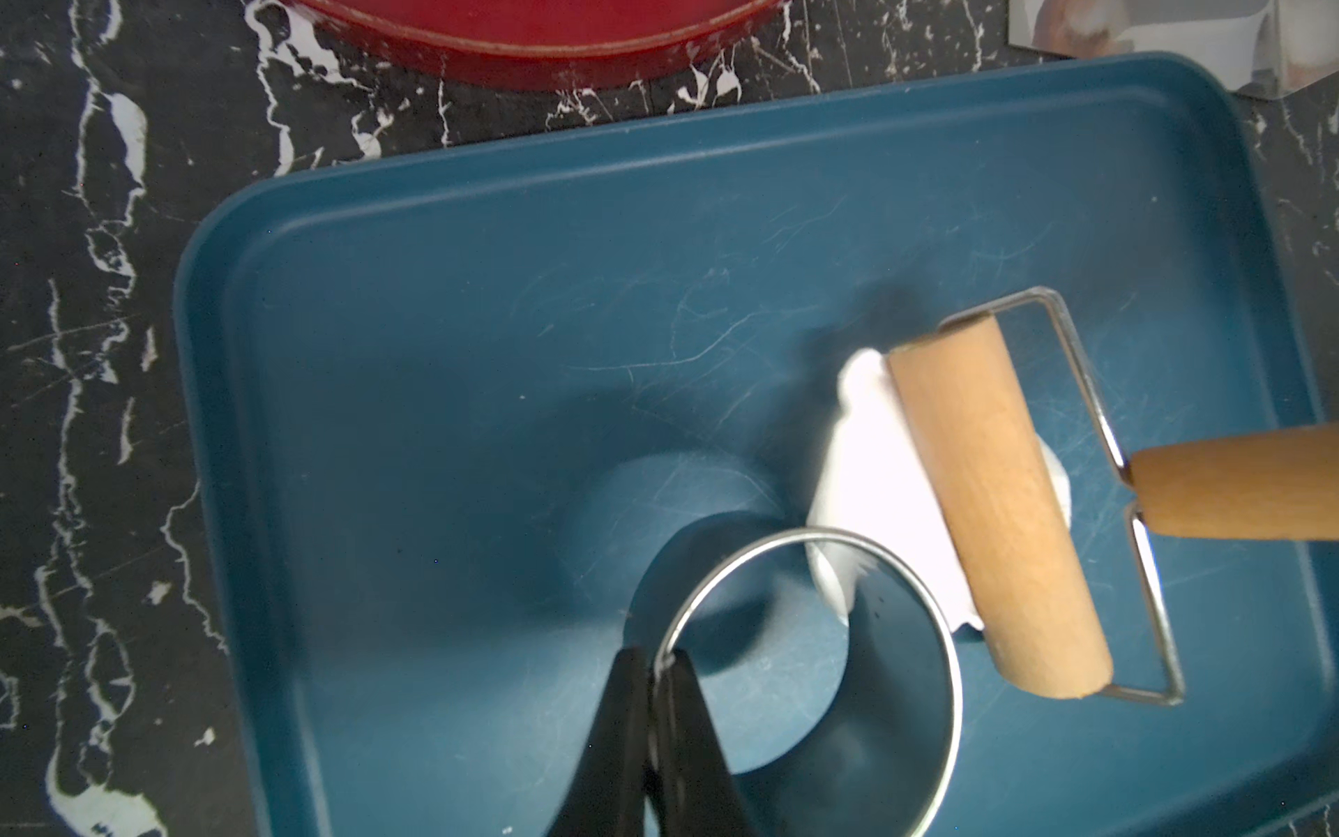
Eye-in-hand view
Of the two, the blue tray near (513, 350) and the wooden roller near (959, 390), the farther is the blue tray.
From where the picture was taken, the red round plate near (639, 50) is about 14.1 centimetres away.
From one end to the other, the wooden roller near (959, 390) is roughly 10.2 centimetres.
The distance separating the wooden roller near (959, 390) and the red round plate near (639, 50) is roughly 13.2 centimetres.
